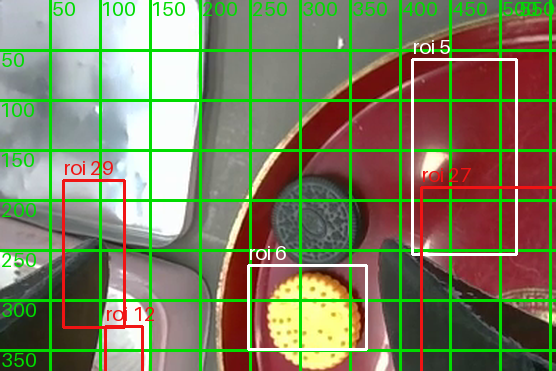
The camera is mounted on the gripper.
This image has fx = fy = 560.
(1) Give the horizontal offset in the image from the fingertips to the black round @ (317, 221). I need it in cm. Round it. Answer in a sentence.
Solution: The left/right displacement of the black round @ (317, 221) relative to the tool tip is 3 cm to the right.
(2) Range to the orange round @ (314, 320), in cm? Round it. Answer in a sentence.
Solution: From where the picture was taken, the orange round @ (314, 320) is about 28 cm away.
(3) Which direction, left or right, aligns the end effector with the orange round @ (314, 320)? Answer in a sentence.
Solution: To bring the tool in line with the orange round @ (314, 320), nudge it right.
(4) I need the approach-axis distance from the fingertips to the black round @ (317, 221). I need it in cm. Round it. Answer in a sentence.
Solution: Ignoring sideways offset, the black round @ (317, 221) is ahead of the fingertips along the tool axis by 8 cm.
